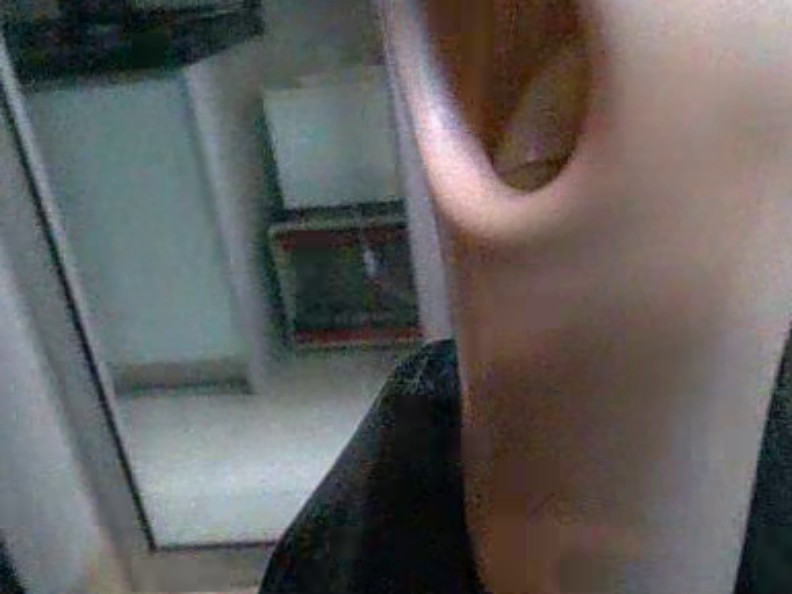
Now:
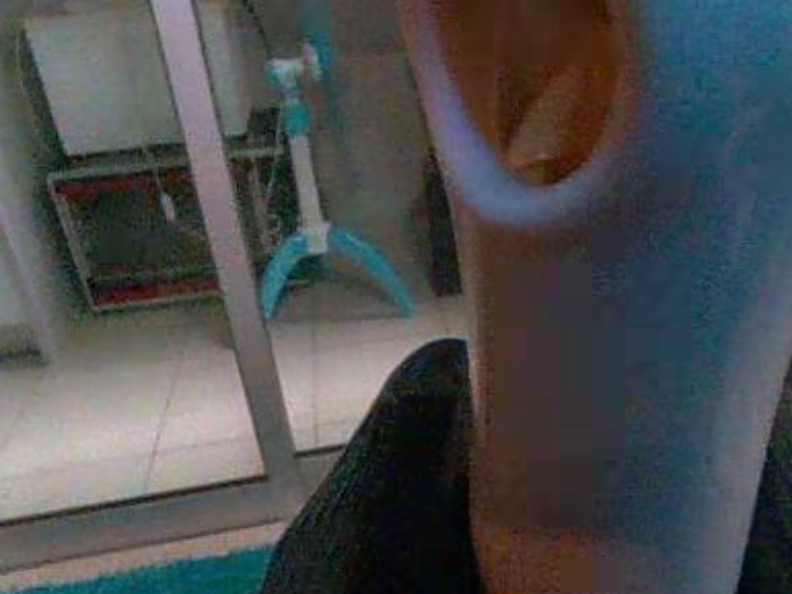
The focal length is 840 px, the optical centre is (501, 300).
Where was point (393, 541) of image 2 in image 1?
on the gripper
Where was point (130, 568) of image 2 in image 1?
out of view
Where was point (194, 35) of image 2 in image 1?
hidden
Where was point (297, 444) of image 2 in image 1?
hidden
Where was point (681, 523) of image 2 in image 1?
on the gripper
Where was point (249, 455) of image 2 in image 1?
hidden
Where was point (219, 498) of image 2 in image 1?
hidden
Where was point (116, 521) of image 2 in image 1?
hidden
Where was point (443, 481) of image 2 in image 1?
on the gripper
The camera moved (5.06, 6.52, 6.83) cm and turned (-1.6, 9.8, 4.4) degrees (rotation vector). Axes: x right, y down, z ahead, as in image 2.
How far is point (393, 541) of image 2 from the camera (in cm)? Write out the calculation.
Same point in image 1: it moves with the camera, so can't triangulate
Depth ~ 6.0 cm
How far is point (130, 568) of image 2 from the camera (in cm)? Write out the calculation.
Same point in image 1: out of view, so can't triangulate
Depth ~ 93.4 cm
